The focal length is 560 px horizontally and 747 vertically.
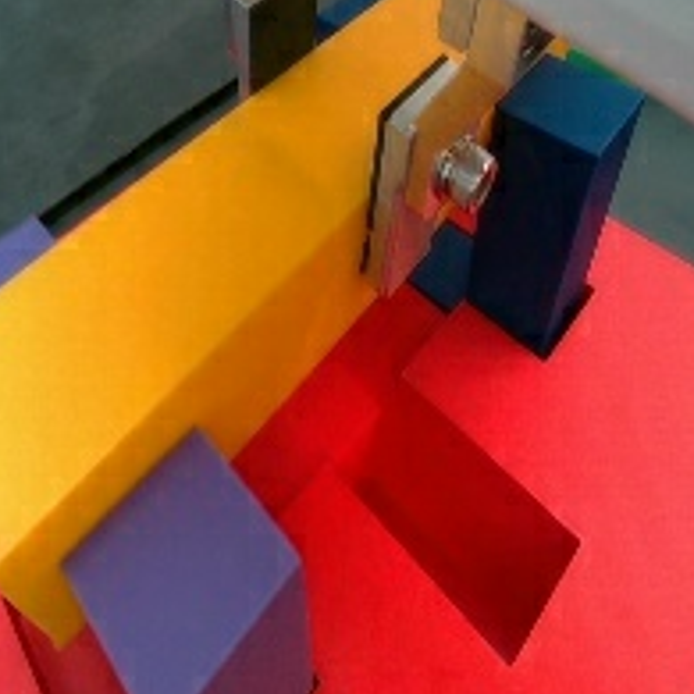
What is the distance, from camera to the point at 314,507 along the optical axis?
0.525 ft

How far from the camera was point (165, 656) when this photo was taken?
8.8cm

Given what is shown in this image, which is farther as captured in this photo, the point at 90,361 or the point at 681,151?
the point at 681,151

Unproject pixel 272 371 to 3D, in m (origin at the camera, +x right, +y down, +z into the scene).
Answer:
(-0.017, 0.004, 0.124)

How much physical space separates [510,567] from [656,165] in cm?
22.5

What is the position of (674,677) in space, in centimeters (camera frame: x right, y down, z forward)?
(7.6, 5.7, 13.9)

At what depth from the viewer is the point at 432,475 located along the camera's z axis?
0.631 ft

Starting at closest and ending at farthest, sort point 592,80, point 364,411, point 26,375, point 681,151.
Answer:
point 26,375
point 592,80
point 364,411
point 681,151

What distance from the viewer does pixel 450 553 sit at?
203mm

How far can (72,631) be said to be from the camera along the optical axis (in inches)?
4.32

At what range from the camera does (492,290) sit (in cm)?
18.7

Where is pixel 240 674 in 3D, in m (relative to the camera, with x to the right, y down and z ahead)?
(-0.018, 0.042, 0.095)

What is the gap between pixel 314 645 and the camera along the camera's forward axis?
0.464 ft

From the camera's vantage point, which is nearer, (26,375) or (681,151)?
(26,375)

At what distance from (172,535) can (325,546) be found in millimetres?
64

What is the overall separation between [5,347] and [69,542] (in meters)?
0.03

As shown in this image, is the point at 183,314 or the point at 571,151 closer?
the point at 183,314

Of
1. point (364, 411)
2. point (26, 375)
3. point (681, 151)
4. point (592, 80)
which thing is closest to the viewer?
point (26, 375)

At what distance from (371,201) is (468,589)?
12.1cm

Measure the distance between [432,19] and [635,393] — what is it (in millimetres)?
104

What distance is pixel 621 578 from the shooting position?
15.0 centimetres

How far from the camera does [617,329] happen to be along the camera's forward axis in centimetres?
19.1

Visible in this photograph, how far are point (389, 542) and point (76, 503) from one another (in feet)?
0.29
